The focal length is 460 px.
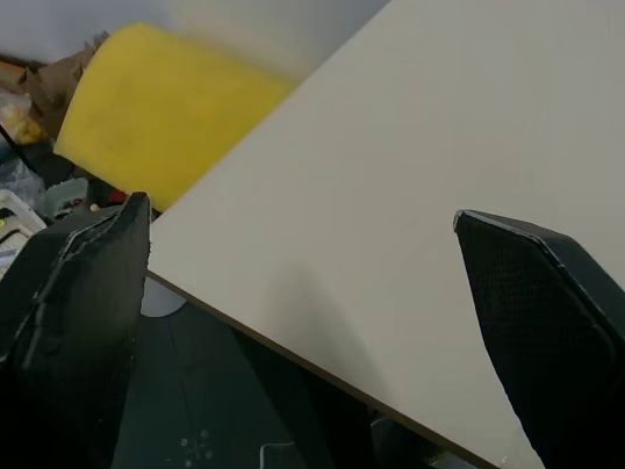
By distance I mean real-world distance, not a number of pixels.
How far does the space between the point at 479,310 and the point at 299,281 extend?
85 millimetres

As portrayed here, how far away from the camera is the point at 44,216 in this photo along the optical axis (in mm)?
866

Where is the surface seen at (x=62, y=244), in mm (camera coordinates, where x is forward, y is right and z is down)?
(66, -37, 1)

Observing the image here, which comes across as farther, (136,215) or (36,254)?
(136,215)

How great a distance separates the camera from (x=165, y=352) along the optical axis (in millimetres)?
836

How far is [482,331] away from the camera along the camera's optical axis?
9.4cm

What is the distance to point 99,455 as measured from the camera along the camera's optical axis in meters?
0.066

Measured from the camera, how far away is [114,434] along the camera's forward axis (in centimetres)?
7.3

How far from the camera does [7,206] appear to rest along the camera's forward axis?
85.9 cm

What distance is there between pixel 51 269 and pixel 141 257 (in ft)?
0.104

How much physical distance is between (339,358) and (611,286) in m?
0.096

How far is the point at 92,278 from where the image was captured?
0.211ft

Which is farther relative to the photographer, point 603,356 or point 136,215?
point 136,215

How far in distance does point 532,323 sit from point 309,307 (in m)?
0.097

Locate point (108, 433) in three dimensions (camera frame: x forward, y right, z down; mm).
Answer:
(70, -32, 32)

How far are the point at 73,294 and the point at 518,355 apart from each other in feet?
0.234

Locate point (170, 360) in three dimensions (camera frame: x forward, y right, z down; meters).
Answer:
(0.830, -0.264, 0.234)

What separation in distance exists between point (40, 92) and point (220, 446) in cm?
78.2

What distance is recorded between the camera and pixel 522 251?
76 mm

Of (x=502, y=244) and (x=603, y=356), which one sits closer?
(x=603, y=356)

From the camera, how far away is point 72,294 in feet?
0.193
